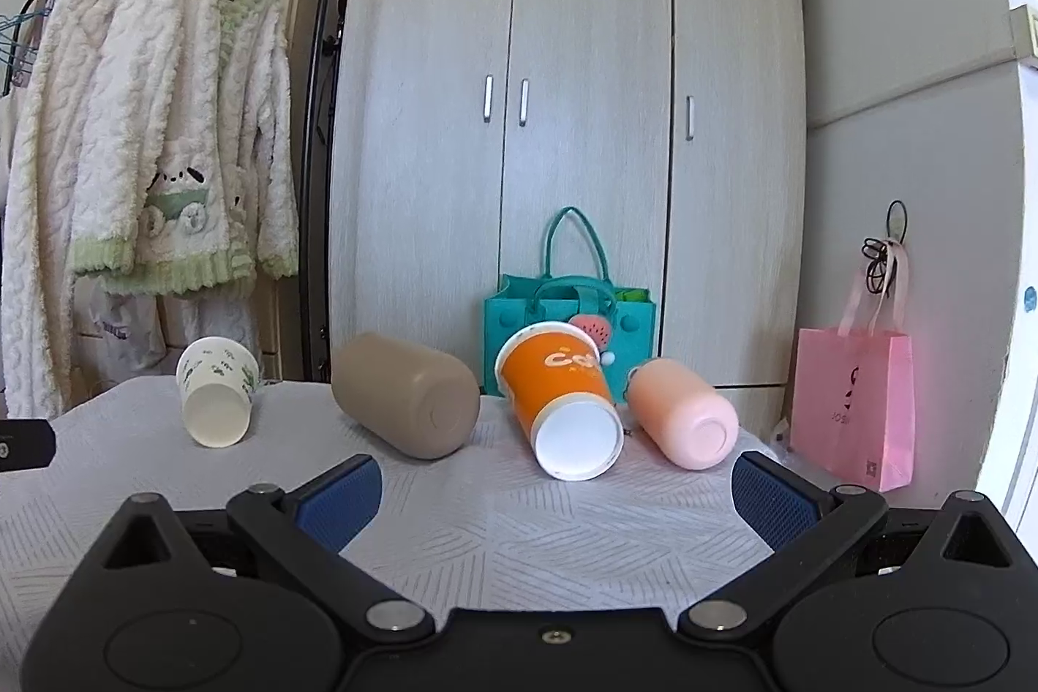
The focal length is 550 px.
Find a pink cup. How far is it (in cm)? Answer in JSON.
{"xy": [684, 414], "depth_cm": 36.0}
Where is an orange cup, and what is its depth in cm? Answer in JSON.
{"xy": [549, 374], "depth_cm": 37.5}
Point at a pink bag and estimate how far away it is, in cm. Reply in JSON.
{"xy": [854, 381], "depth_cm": 86.3}
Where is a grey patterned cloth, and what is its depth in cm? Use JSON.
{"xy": [468, 529], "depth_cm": 27.9}
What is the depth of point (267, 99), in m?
0.861
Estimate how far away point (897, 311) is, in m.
0.803
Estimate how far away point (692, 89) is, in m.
1.056
